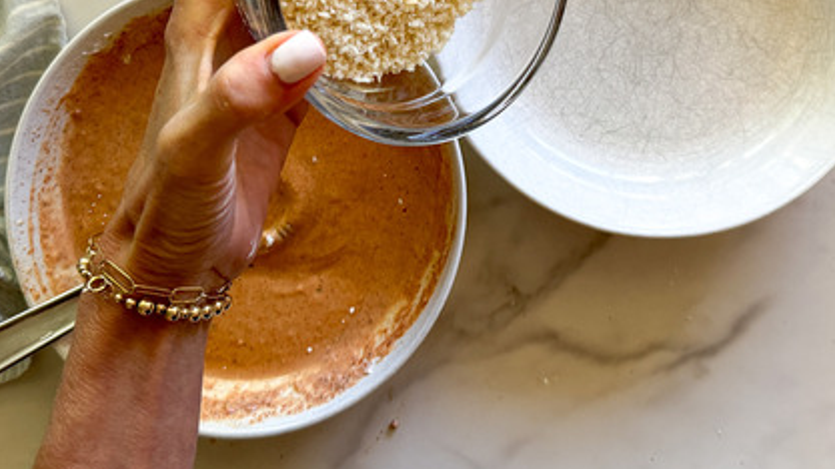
The distance from the shallow bowl with batter seen at [307, 261] to the gold beaded bracelet seen at [143, 293] is 3.9 inches.
Looking through the camera, the gold beaded bracelet is about 20.7 inches away.
From the viewpoint of this photo, the white ceramic bowl seen at [703, 9] is 24.3 inches away.
Of the two, the point at [127, 377] and the point at [829, 223], the farther is the point at [829, 223].
Looking through the camera, the shallow bowl with batter seen at [307, 261] is about 23.9 inches away.
Taking depth into account, the white ceramic bowl seen at [703, 9] and the point at [585, 171] are 3.6 inches apart.
